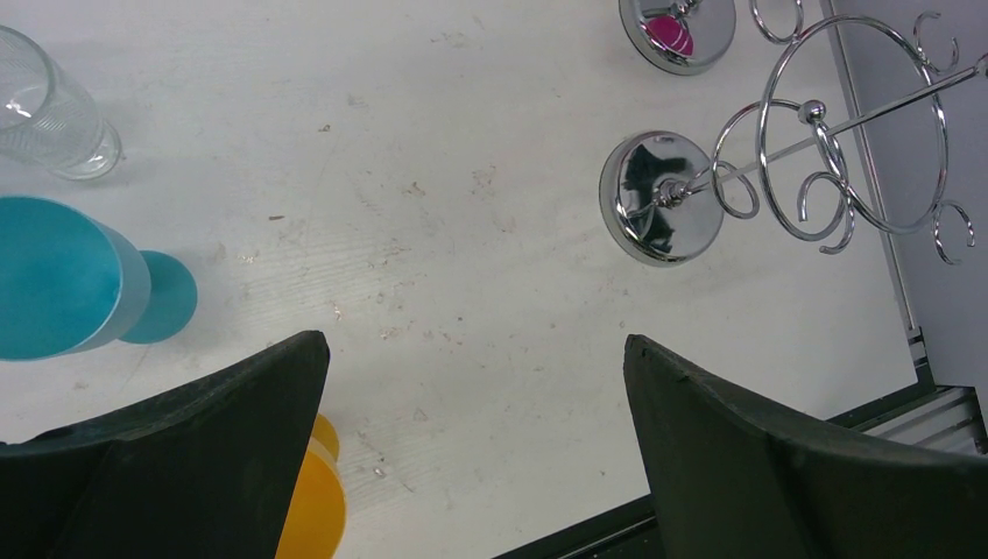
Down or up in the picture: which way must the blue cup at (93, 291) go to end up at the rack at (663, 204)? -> up
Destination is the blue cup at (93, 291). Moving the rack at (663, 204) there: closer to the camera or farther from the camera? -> closer
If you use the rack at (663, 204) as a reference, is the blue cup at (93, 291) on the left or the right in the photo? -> left
